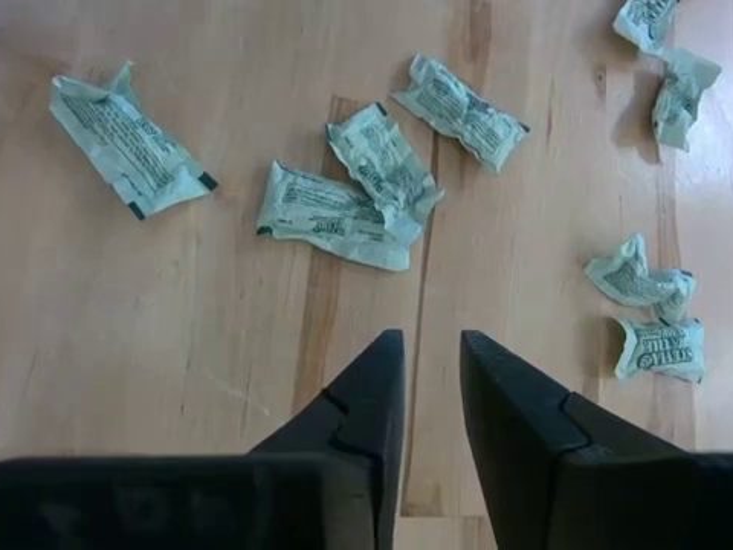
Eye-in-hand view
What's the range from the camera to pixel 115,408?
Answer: 16.0 centimetres or so.
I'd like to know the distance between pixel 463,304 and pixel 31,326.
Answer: I get 14.6 centimetres.
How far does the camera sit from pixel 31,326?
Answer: 15.7 centimetres.
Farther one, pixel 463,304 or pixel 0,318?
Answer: That's pixel 463,304.
